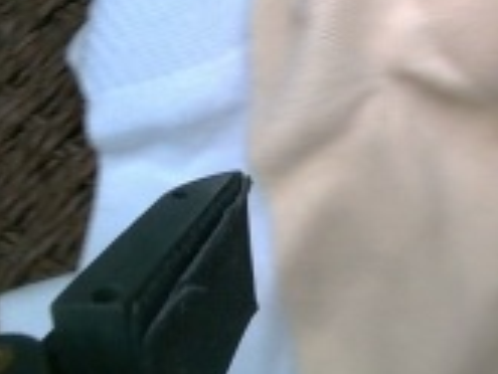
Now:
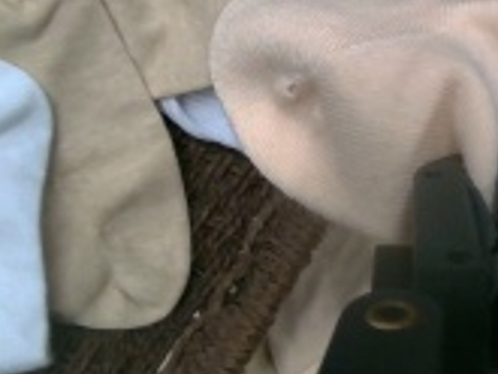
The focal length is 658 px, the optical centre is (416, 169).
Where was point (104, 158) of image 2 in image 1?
out of view
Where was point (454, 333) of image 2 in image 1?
on the gripper
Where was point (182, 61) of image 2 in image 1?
out of view
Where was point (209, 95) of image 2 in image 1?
out of view
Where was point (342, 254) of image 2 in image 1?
out of view
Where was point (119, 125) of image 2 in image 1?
out of view
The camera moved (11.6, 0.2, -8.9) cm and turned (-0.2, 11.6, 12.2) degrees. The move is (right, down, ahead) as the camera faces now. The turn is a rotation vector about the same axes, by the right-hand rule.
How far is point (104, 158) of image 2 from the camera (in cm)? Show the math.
Match in image 1: out of view, so can't triangulate
Estimated depth: about 25.8 cm
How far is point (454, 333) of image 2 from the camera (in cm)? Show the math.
Match in image 1: it moves with the camera, so can't triangulate
Estimated depth: about 8.0 cm
